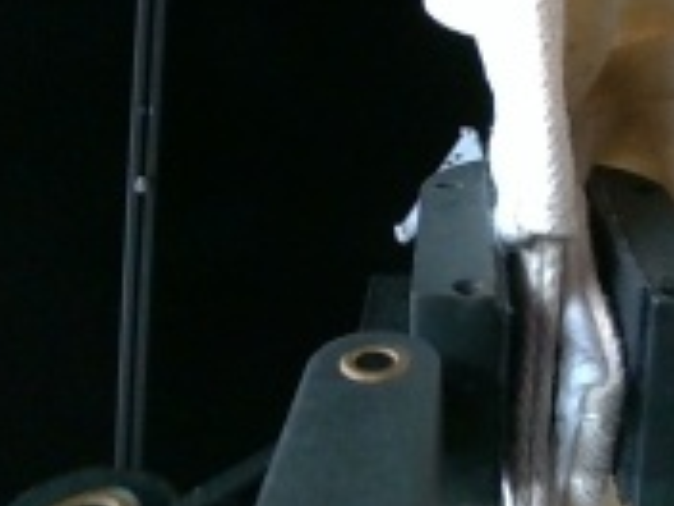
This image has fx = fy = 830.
What distance is pixel (x=74, y=300) from the camera at, in meters?
1.29 m
the depth at pixel (x=13, y=377), in meters?
1.30 m
quick q: pixel (x=289, y=258) under 2 m from the cam? True or false?
true
